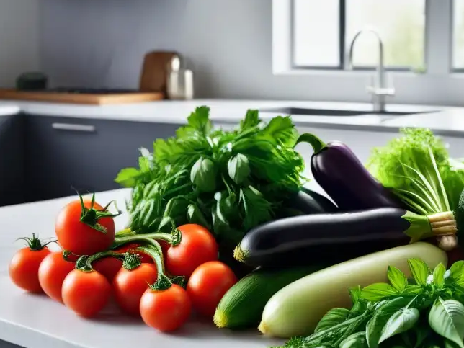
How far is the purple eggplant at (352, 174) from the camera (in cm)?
121.9
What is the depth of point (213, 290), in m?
1.013
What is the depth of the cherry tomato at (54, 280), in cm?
107.5
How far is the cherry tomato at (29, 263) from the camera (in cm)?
112.2
